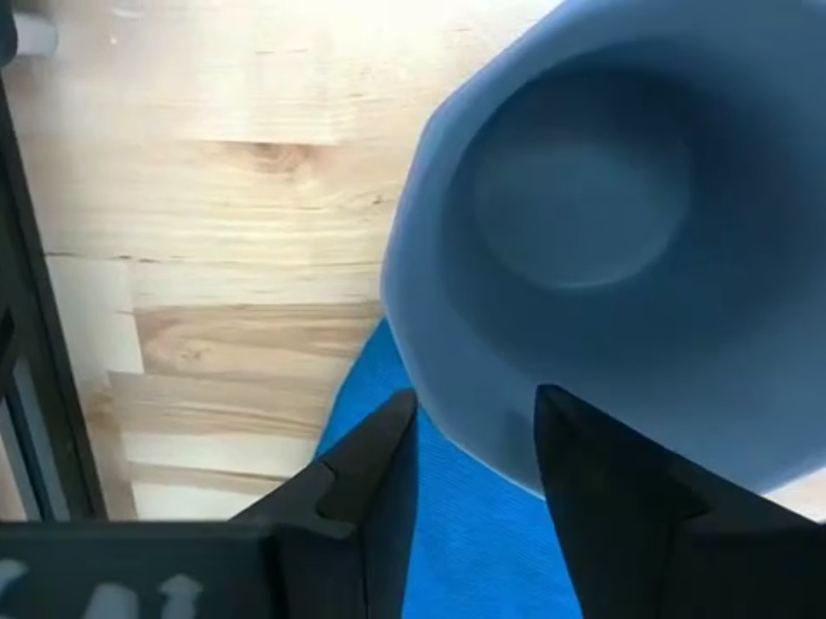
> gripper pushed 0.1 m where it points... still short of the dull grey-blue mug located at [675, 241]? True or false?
False.
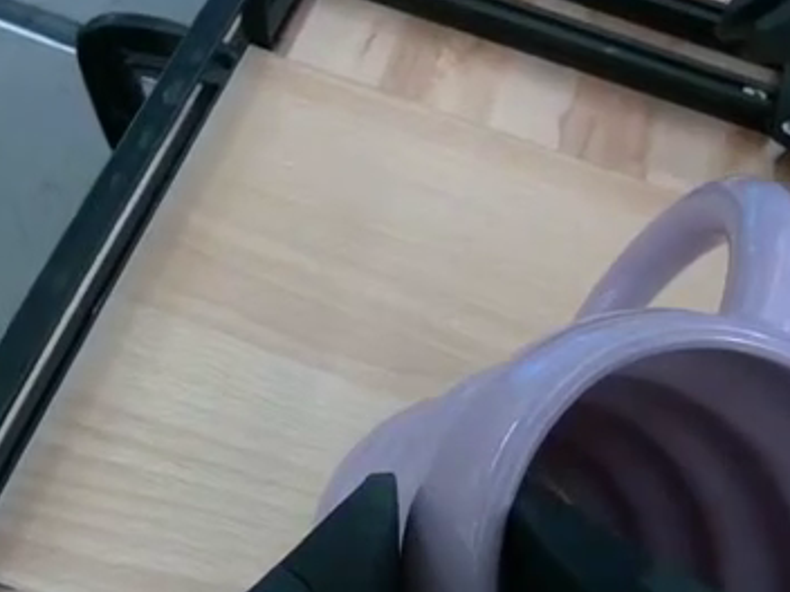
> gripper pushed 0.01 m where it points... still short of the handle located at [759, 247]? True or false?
True.
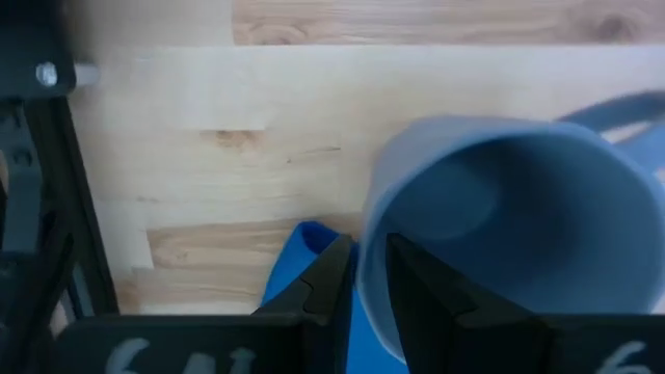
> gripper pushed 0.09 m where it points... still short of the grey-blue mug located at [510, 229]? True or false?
False.
